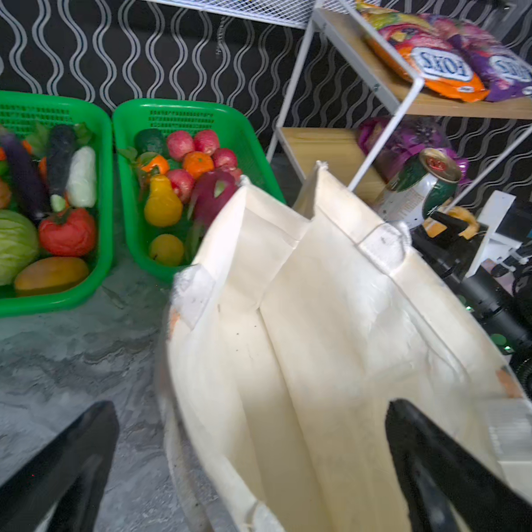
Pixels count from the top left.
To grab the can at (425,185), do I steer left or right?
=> Looks like right.
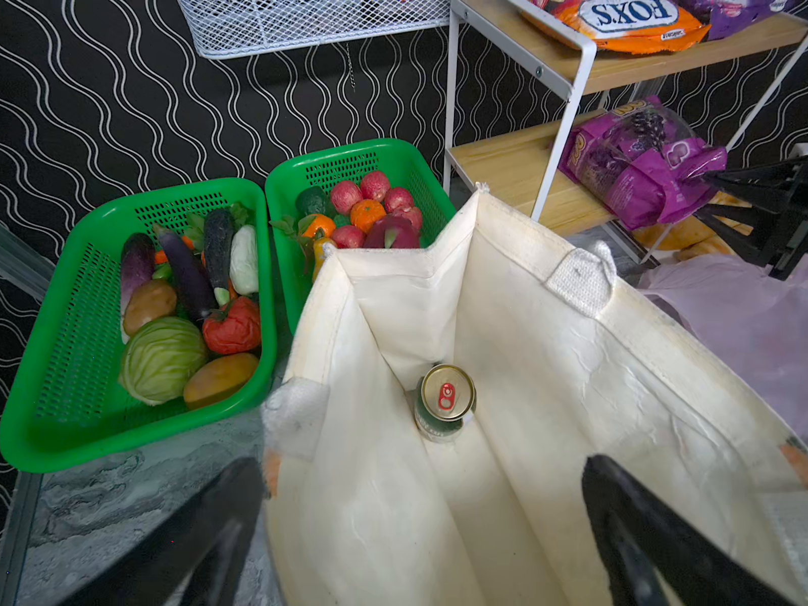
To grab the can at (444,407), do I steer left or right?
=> Looks like right.
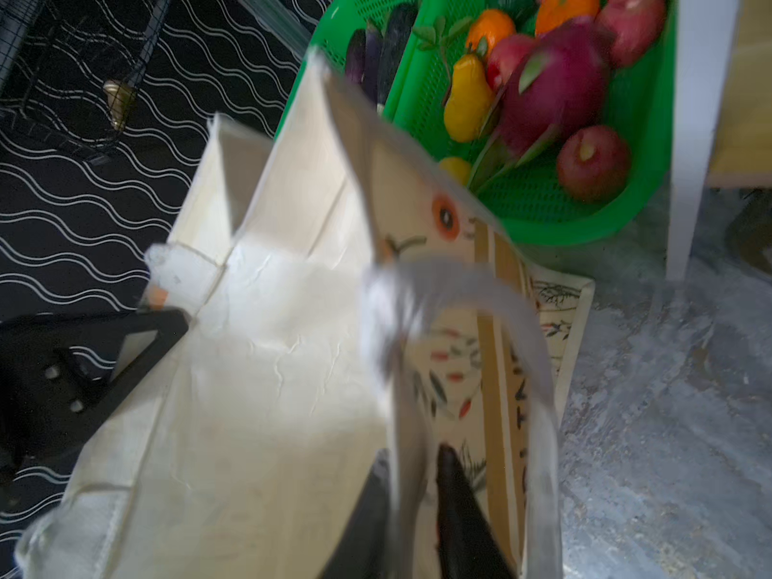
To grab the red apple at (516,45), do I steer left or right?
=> Looks like right.
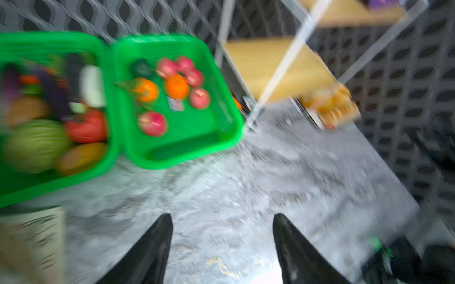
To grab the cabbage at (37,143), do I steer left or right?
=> Looks like left.
